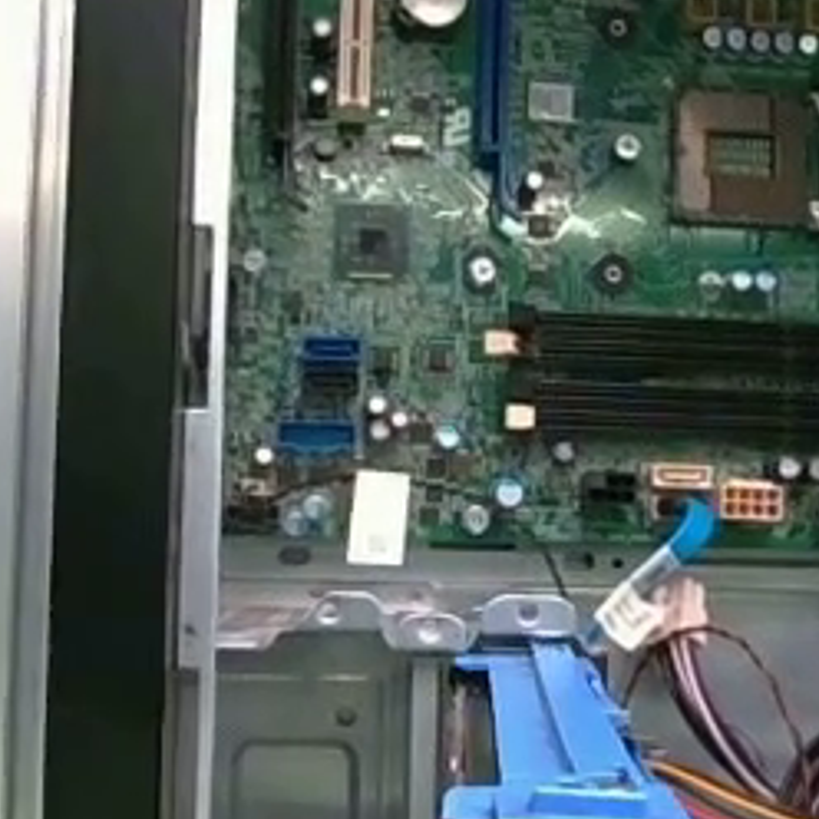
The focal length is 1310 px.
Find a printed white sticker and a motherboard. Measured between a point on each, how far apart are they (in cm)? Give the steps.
Printed white sticker: at (384, 490), depth: about 32.1 cm
Motherboard: at (553, 37), depth: about 38.8 cm
Difference in the image plane: about 14.1 cm
Depth difference = 38.8 - 32.1 = 6.7 cm
Distance = sqrt(difference in the image plane^2 + depth difference^2) = sqrt(14.1^2 + 6.7^2) = 15.6 cm
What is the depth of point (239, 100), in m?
0.377
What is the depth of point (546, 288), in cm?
38.3
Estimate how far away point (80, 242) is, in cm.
21.7
